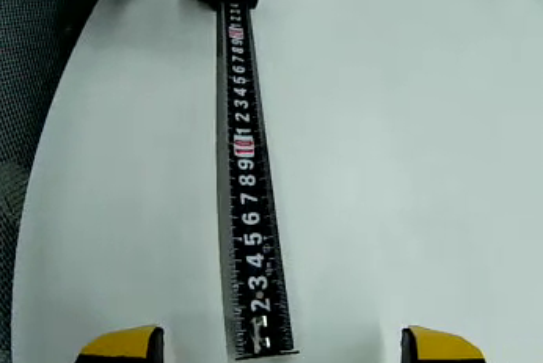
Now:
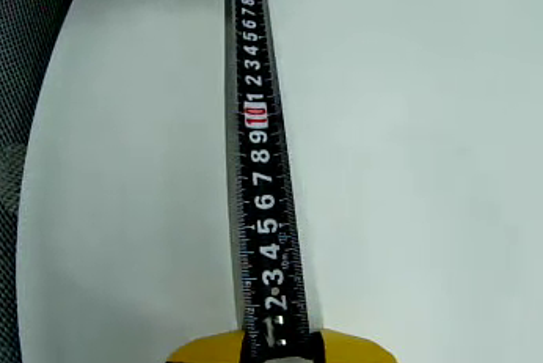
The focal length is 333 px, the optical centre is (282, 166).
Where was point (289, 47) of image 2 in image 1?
[273, 83]
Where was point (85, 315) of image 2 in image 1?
[78, 312]
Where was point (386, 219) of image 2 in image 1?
[358, 228]
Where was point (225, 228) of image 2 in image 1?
[214, 238]
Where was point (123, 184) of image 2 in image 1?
[121, 194]
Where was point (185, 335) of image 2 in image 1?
[174, 332]
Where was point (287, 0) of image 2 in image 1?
[272, 43]
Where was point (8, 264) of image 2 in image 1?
[4, 265]
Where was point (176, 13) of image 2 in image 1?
[174, 50]
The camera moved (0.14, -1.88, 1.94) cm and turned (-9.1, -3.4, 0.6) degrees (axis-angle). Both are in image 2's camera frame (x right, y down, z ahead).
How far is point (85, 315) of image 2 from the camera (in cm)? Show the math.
In image 1: (78, 312)
Lens distortion: too large to triangulate
Estimated depth ~ 12.5 cm
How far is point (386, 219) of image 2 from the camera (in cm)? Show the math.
In image 1: (358, 228)
Lens distortion: small
Without the rotation = (358, 228) rotated by (9.1, 3.4, -0.6) degrees = (378, 174)
Shift in y = 174 - 219 = -45 px
Pixels from centre = 174 - 166 = 8 px
Depth = (focal length * move down - pixels from centre * move ahead) / shift = (333 * (-1.88) - 8 * 1.94) / (-45) = (-626.04 - 15.52) / (-45) = -641.56 / (-45) = 14.3 cm
